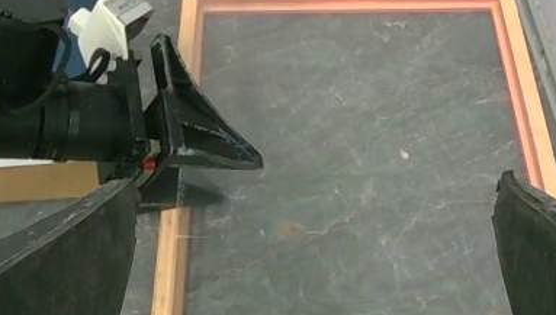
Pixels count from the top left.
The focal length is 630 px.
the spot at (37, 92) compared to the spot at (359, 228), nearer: spot at (37, 92)
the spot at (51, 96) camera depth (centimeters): 39.7
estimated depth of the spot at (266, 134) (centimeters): 57.6
